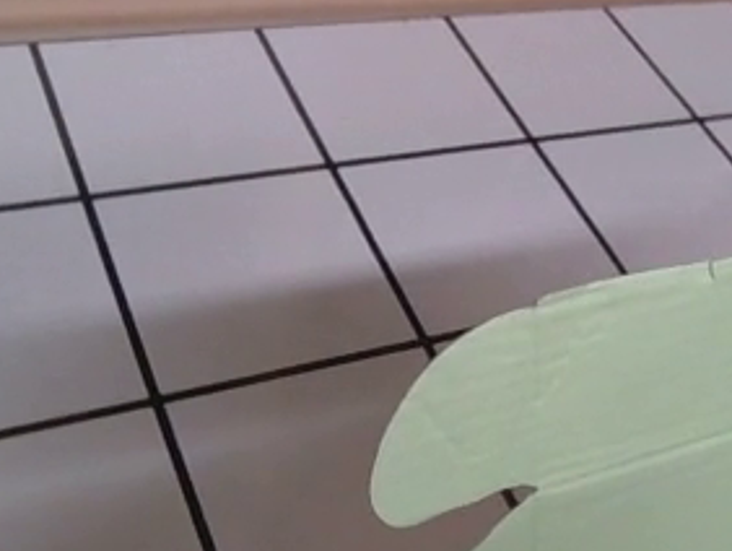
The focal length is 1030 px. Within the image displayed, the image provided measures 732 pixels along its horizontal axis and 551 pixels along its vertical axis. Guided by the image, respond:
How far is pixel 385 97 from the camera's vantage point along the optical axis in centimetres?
48.7

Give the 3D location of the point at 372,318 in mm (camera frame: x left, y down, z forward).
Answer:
(-3, 16, 391)

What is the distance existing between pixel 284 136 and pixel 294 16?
98mm

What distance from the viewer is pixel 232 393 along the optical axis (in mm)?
357

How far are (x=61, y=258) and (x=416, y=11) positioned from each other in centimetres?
24.9

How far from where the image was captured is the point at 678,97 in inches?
20.91

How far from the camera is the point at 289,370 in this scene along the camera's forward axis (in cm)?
36.8

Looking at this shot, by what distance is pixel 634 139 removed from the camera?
0.498 meters

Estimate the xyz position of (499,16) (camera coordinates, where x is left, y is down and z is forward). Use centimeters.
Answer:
(-7.2, -13.6, 55.3)

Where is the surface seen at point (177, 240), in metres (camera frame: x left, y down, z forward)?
(0.070, -0.012, 0.404)

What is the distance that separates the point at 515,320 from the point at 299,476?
0.188 metres

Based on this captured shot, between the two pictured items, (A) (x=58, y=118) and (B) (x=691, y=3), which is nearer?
(A) (x=58, y=118)

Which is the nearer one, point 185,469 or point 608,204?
point 185,469

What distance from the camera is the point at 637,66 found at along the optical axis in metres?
0.543

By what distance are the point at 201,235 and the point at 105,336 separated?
0.061 metres

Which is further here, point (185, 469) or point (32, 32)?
point (32, 32)

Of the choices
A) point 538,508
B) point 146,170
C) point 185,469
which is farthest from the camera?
point 146,170

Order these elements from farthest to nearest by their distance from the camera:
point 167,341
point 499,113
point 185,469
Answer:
point 499,113 → point 167,341 → point 185,469

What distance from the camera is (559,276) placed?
0.422 metres

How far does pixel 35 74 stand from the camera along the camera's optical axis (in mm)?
458

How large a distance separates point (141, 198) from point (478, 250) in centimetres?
13.5

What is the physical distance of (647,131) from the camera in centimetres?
50.3

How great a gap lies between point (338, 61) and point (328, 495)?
23.8 cm
